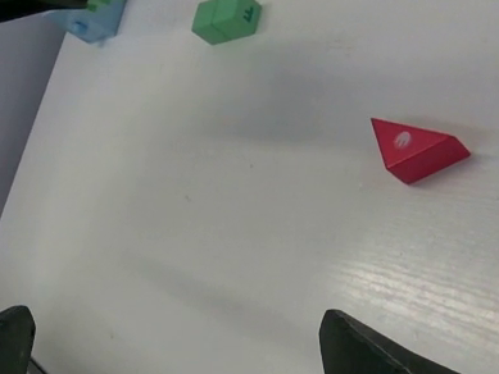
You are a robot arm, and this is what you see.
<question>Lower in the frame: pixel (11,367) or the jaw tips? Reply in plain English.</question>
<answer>Pixel (11,367) is lower in the frame.</answer>
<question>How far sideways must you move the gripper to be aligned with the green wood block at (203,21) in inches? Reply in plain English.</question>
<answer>For the fingers to line up with the green wood block at (203,21), the hand should shift 0.5 inches right.</answer>
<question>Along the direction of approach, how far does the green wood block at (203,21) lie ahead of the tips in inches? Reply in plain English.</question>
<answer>The forward offset of the green wood block at (203,21) from the gripper's fingertips along the approach axis is 15.8 inches.</answer>
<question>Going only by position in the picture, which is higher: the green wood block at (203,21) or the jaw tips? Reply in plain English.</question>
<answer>The green wood block at (203,21) is higher in the picture.</answer>
